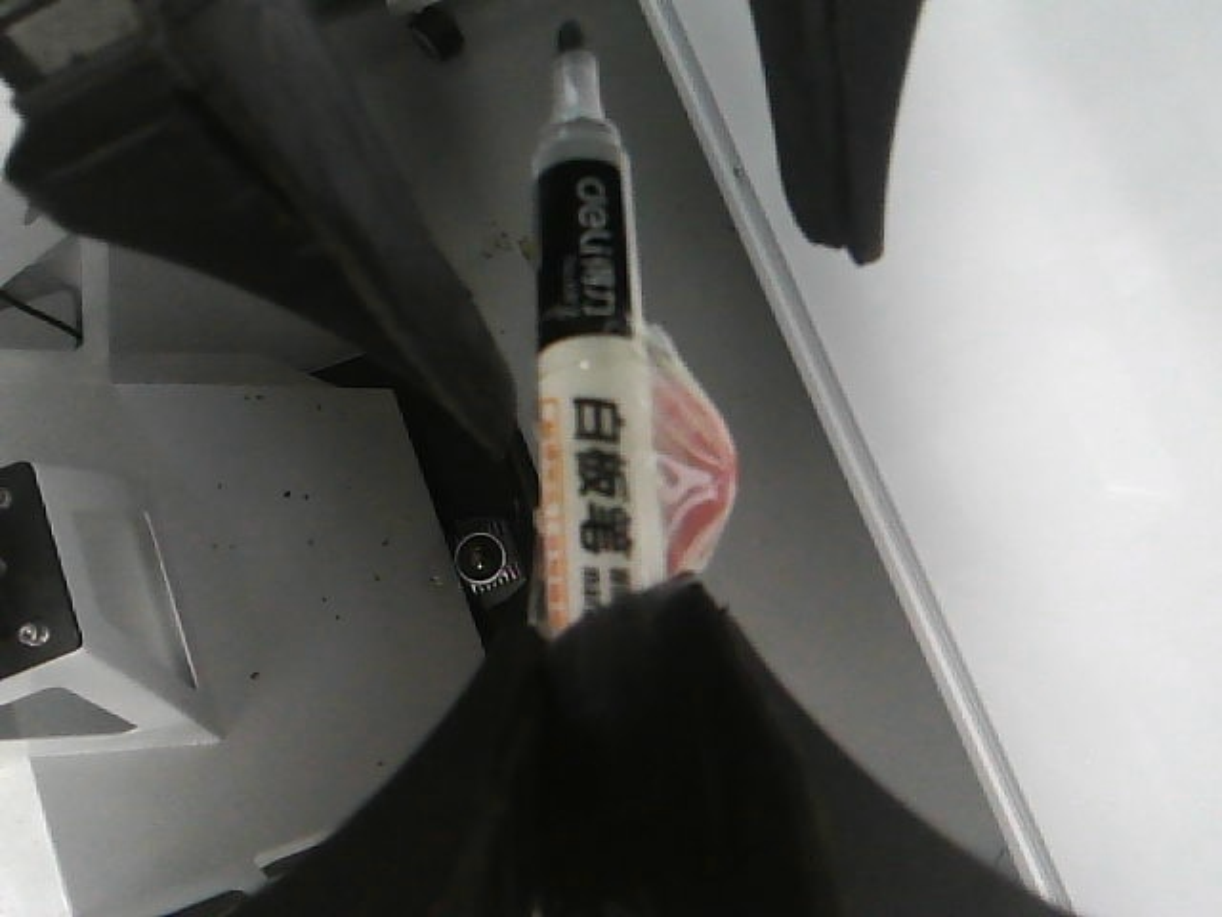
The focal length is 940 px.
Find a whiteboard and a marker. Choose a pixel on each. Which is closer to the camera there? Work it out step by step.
Whiteboard: at (1070, 383), depth: about 32.6 cm
Marker: at (589, 383), depth: about 12.7 cm
Compare the depths: 12.7 < 32.6
Closer: marker
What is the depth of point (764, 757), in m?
0.080
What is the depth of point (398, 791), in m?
0.077
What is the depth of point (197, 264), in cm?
12.1
